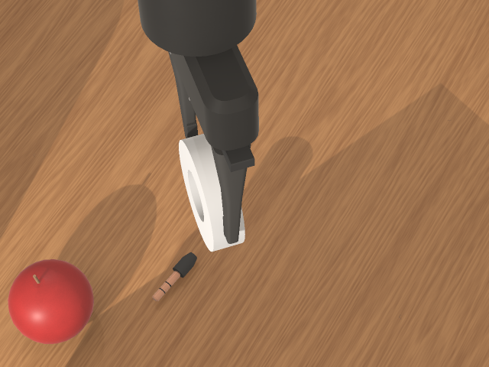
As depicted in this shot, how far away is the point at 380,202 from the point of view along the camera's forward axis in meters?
0.94

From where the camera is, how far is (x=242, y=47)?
41.80 inches

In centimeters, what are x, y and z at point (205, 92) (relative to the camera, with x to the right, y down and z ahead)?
(-1.8, -4.2, 51.9)

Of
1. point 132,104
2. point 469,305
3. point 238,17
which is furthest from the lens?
point 132,104

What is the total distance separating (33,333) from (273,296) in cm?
19.3

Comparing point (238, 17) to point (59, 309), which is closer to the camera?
point (238, 17)

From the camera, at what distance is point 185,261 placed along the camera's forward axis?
923 mm

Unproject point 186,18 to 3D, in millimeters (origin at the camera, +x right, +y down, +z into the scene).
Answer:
(-27, -75, 506)

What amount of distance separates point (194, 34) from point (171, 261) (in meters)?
0.45

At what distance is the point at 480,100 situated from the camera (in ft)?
3.21

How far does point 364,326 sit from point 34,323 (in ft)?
0.84

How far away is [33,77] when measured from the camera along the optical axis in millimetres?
1087

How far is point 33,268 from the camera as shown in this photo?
88.7 centimetres

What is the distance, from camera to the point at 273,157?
3.220 feet

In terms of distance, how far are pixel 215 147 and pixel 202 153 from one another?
0.319ft

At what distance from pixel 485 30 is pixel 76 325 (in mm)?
456

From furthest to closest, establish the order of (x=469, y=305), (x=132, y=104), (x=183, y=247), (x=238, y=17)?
(x=132, y=104)
(x=183, y=247)
(x=469, y=305)
(x=238, y=17)

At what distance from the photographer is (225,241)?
64.1cm

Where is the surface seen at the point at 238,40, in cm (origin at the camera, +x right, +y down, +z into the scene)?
(-0.3, -6.8, 52.9)

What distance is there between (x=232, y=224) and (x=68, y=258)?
1.255ft

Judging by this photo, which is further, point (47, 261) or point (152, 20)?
point (47, 261)

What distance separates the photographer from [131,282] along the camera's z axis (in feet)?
3.07

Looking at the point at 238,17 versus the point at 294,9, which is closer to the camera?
the point at 238,17
